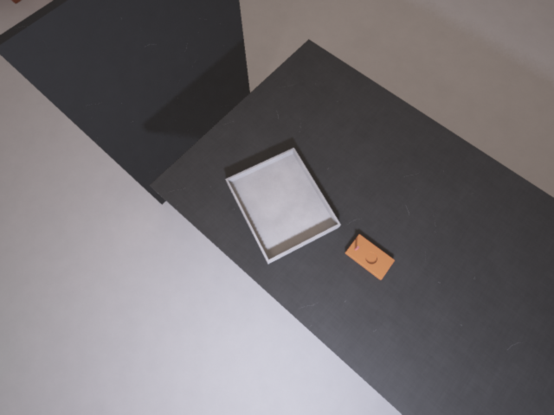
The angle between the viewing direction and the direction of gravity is 19 deg.
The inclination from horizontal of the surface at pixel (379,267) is 1 deg.
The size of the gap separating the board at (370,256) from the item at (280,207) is 4 centimeters.
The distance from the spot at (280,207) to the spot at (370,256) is 21 centimeters.
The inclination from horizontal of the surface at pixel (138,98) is 90 deg.
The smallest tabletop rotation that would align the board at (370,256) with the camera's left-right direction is 39 deg.
